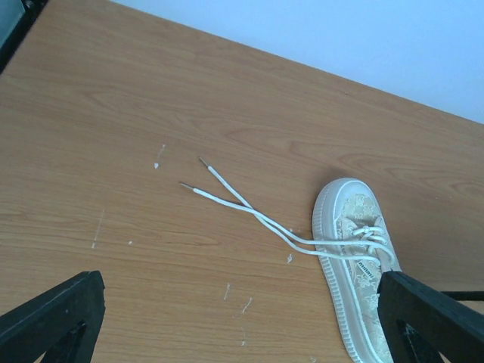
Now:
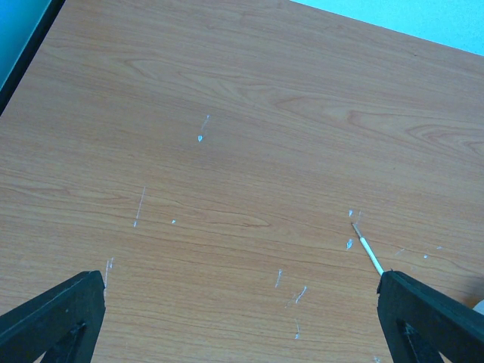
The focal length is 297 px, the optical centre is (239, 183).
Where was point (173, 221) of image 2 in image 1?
[130, 242]
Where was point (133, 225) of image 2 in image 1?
[91, 247]
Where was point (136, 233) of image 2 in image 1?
[94, 254]
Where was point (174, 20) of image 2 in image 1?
[133, 57]
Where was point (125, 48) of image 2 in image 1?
[86, 81]
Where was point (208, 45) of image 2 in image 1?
[165, 81]
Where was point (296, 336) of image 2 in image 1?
[243, 343]
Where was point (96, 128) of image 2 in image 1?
[56, 156]
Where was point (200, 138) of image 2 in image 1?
[156, 165]
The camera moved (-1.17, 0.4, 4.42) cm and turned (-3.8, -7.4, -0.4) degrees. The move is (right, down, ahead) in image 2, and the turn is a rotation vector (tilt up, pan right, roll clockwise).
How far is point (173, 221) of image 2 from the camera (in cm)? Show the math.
Match in image 1: (130, 242)
Lens distortion: small
With the camera's turn undone = (130, 242) rotated by (3.8, 7.4, 0.4) degrees = (172, 219)
Disparity in y = 219 - 221 = -2 px, too small to triangulate
Depth by eye ~ 32.2 cm
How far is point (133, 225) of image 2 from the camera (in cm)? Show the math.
Match in image 1: (91, 247)
Lens distortion: small
With the camera's turn undone = (91, 247) rotated by (3.8, 7.4, 0.4) degrees = (137, 223)
Disparity in x = 137 - 133 = 4 px, too small to triangulate
Depth by eye ~ 31.3 cm
